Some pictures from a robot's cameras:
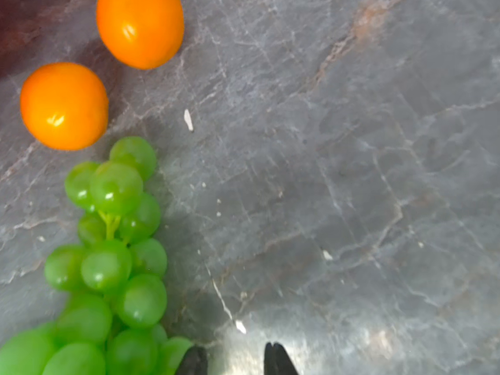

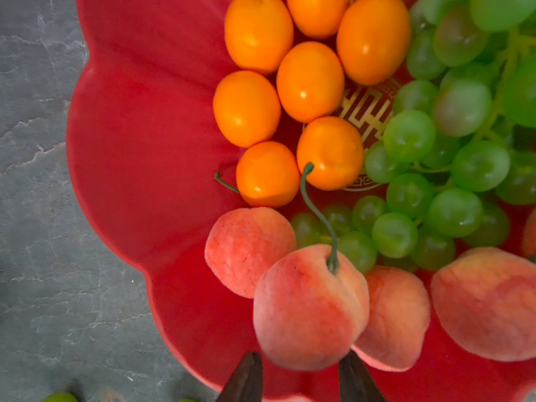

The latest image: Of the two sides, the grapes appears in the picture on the right.
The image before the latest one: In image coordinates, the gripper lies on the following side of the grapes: right.
